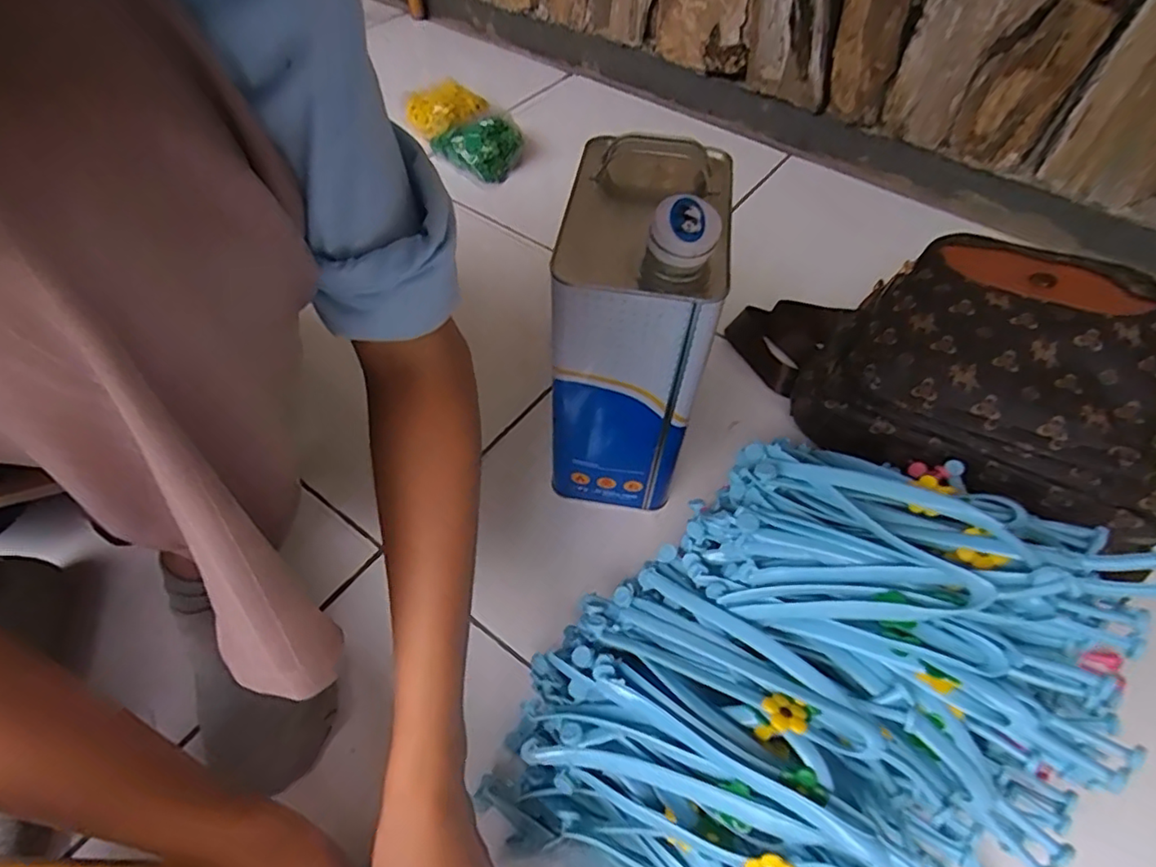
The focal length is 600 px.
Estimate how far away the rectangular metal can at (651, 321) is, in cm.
47.1
